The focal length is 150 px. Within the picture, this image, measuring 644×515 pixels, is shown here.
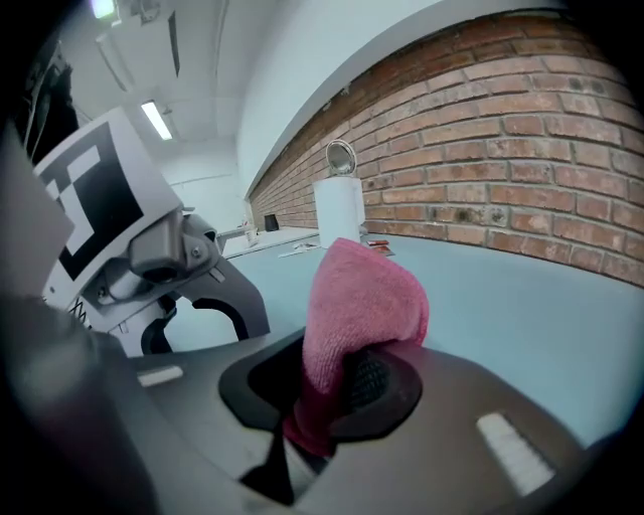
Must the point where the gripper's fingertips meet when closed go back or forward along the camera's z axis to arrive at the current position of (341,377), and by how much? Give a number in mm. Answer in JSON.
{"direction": "back", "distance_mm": 37}

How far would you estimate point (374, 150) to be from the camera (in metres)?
0.497

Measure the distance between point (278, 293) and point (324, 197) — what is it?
0.305 m

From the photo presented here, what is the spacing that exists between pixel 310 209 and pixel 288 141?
54.1 cm

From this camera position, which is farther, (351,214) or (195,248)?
(351,214)

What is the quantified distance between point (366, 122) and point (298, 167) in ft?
2.124

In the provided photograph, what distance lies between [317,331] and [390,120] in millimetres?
639

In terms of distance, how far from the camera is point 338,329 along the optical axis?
0.245ft

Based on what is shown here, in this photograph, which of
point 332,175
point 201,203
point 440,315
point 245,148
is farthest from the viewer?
point 201,203

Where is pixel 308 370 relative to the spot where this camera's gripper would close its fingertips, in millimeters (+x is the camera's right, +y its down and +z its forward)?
(-2, 12, -35)

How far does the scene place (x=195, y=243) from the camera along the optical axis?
0.069 m

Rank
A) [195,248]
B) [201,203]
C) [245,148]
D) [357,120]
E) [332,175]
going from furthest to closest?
[201,203] > [245,148] > [332,175] > [357,120] > [195,248]

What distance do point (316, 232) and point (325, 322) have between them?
0.761m

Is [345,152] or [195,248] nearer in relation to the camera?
[195,248]

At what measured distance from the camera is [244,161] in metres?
2.140

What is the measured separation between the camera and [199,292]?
77 millimetres

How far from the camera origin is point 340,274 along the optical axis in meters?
0.100

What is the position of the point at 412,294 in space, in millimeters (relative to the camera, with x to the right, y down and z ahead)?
(56, 27, 88)

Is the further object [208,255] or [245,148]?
[245,148]

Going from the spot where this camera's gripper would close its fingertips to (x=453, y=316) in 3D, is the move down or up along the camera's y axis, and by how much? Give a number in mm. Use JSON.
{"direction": "down", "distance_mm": 23}

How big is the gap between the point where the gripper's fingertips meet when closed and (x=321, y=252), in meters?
0.349

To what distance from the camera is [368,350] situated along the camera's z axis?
0.068 m

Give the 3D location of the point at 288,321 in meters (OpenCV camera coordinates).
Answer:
(-0.047, 0.090, 0.187)

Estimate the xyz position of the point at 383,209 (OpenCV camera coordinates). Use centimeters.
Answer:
(22.7, -16.4, 54.7)

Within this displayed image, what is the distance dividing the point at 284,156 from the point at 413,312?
4.710 ft

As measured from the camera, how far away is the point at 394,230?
1.741 feet

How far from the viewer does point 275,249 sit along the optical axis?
57.4 centimetres
